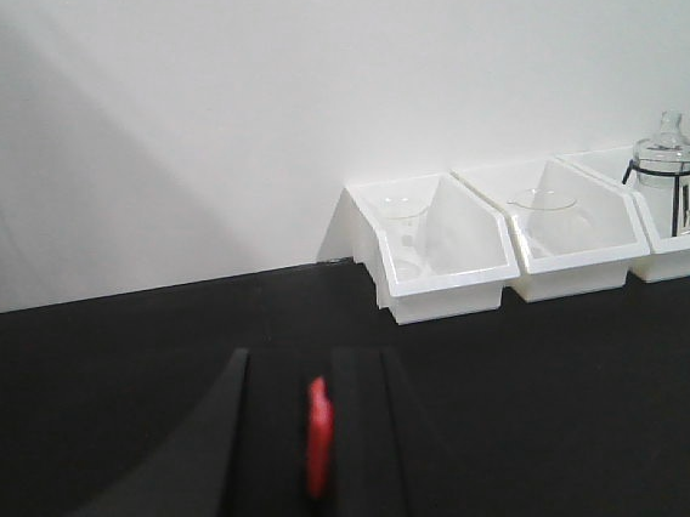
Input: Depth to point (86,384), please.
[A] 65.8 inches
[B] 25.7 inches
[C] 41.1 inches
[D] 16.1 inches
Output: [B] 25.7 inches
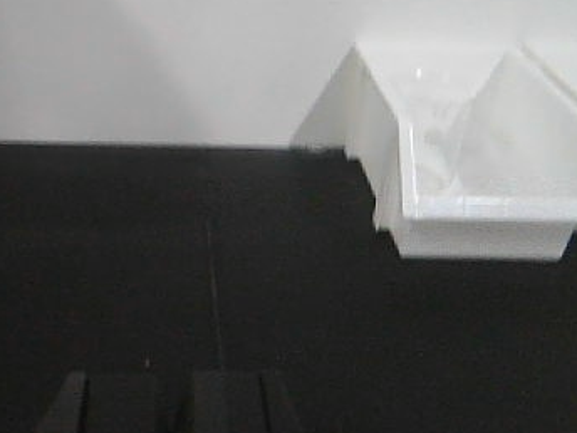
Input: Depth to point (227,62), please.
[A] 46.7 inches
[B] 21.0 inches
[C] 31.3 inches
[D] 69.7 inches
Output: [C] 31.3 inches
